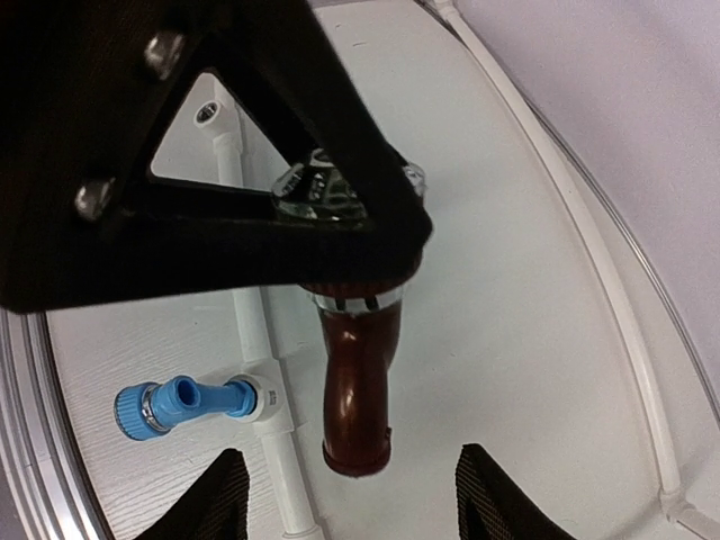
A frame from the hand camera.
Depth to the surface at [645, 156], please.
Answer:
That's 16.5 inches.
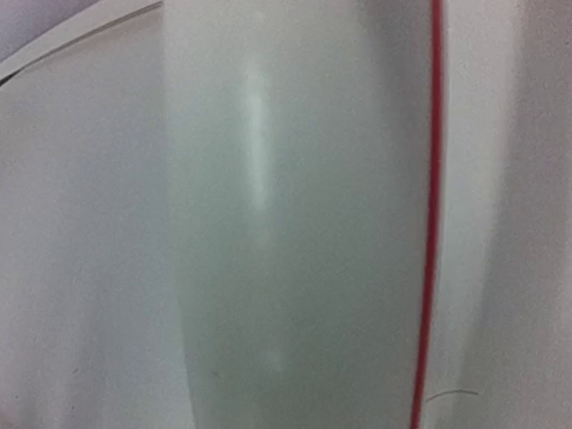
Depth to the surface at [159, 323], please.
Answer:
That's 9.6 inches.
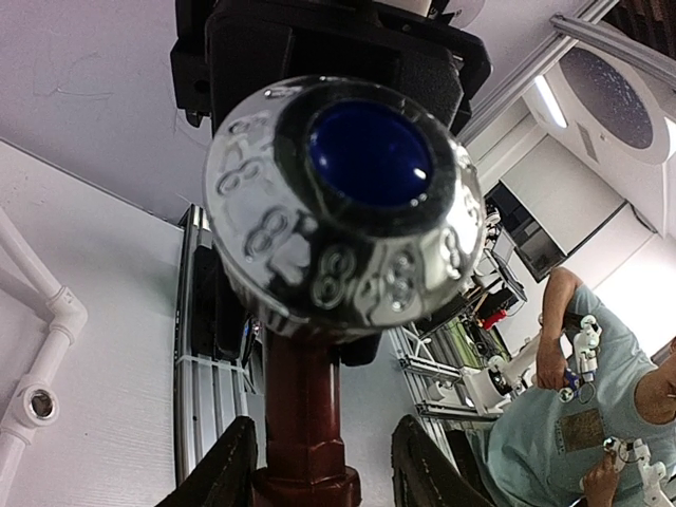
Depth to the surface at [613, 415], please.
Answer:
That's 25.1 inches.
